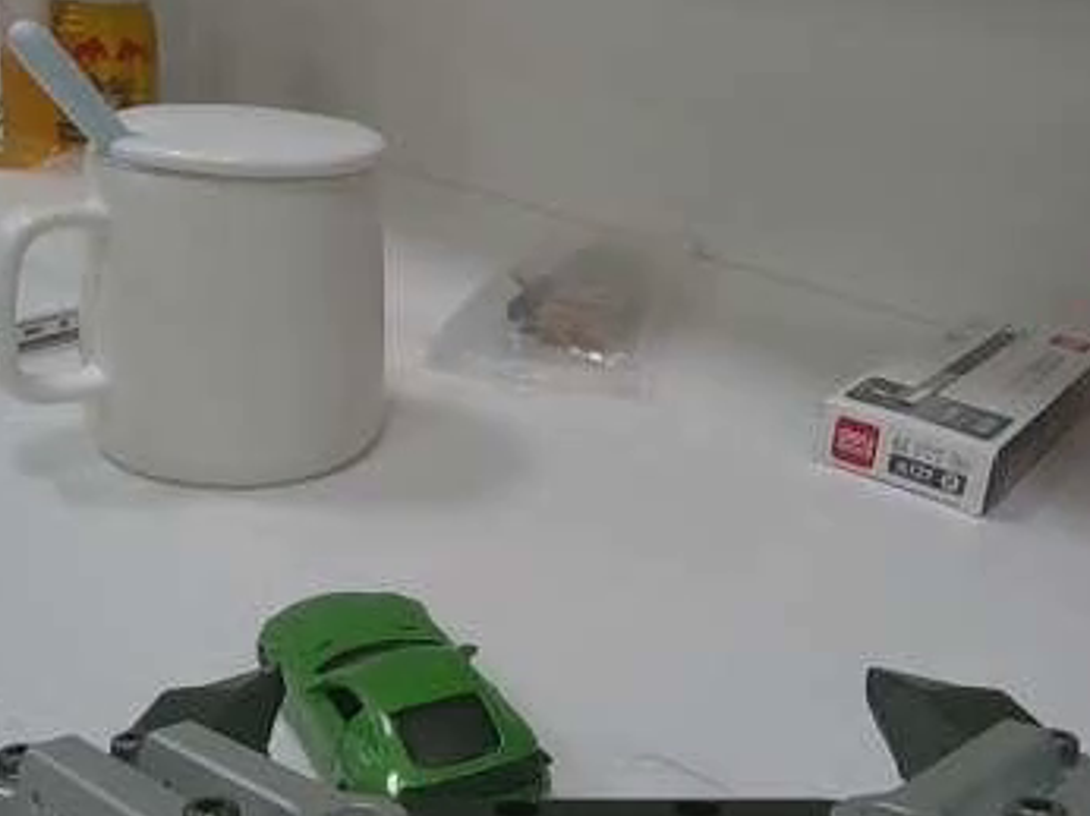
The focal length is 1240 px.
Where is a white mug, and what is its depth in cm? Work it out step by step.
Pixel: (234, 288)
Edges: (2, 244), (381, 282)
Span in pixels = √((381 - 2)² + (282 - 244)²) = 381 px
Actual span ≈ 10.4 cm
Distance = focal length × actual span / span in pixels = 1240 × 10.4 / 381 = 33.8 cm
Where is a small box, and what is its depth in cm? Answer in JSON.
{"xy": [968, 414], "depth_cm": 39.9}
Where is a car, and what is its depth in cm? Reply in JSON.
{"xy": [404, 694], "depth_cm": 23.4}
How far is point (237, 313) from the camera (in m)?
0.339
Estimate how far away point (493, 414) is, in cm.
42.6
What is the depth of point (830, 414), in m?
0.405
